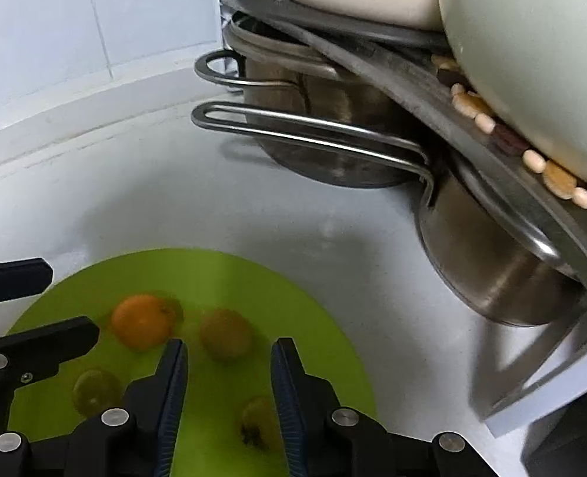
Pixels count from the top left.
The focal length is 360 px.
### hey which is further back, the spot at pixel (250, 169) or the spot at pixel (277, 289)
the spot at pixel (250, 169)

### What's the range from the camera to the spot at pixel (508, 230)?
~17 cm

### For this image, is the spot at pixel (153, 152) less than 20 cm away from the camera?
no

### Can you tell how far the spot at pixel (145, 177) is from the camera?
~29 cm

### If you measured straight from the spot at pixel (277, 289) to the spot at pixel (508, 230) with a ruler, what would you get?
~13 cm

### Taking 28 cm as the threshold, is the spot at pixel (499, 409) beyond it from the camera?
no

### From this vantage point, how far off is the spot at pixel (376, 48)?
~18 cm

